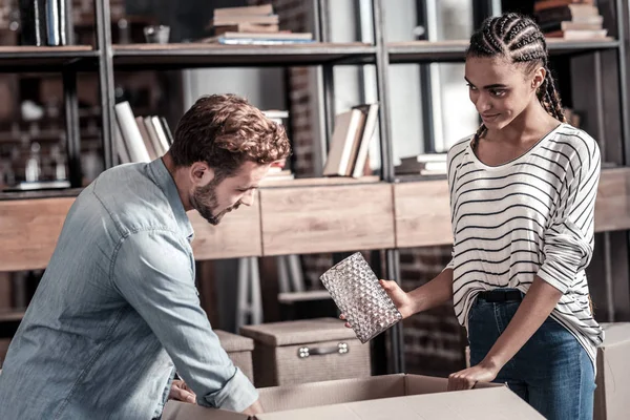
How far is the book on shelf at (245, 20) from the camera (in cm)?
346.5
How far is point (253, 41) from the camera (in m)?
3.43
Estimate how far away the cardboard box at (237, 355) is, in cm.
326.6
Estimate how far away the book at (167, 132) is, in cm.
332.4
